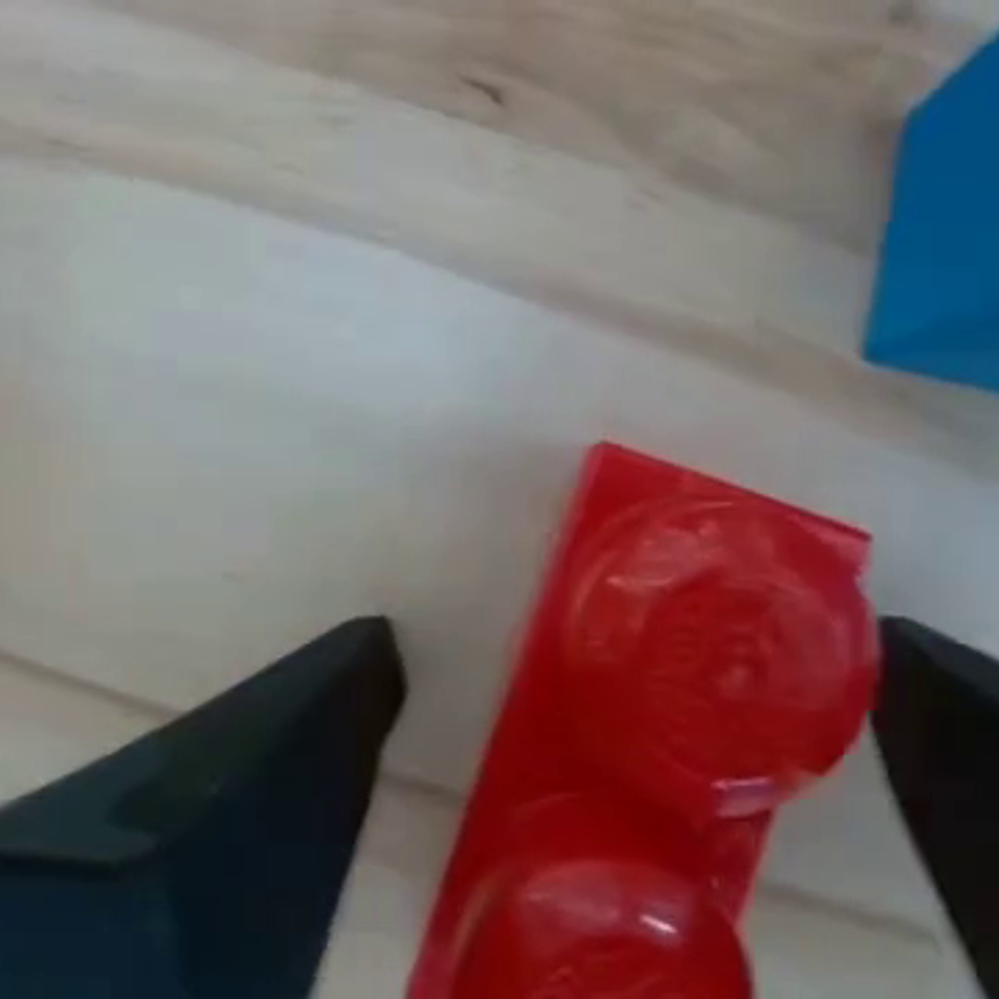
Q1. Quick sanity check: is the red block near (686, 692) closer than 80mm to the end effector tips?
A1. Yes.

